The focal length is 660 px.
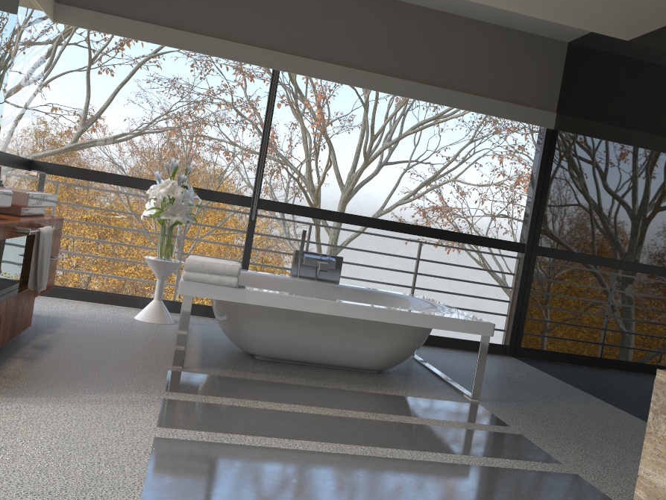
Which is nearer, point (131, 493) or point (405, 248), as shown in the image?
point (131, 493)

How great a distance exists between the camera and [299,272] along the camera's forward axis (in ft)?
17.2

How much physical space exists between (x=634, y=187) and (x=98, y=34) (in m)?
6.04

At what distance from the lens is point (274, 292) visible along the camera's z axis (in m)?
3.91

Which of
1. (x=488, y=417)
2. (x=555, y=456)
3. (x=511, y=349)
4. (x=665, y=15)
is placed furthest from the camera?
(x=511, y=349)

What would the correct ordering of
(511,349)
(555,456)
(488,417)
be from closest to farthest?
(555,456), (488,417), (511,349)

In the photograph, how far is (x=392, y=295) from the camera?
5.18m

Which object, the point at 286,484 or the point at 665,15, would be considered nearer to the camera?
the point at 286,484

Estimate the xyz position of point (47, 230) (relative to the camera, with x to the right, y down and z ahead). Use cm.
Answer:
(-158, -10, 368)

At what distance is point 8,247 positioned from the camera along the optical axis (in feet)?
11.4

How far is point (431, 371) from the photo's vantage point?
4.91 metres

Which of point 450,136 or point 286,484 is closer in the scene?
point 286,484

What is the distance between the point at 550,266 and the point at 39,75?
41.8 feet

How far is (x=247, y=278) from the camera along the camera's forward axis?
4955 mm

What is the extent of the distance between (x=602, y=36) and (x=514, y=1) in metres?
1.23

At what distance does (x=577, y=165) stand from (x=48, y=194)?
4.18 meters

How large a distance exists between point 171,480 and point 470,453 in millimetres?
1464

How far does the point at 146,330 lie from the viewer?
4.74m

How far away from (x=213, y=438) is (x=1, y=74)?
9.50 feet

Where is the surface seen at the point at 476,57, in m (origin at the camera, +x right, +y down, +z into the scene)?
(1.31, -1.74, 5.98)

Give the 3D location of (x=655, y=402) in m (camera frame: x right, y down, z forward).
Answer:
(0.89, 0.42, 1.80)

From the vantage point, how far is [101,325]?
4645 mm

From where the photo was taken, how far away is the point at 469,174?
807 centimetres
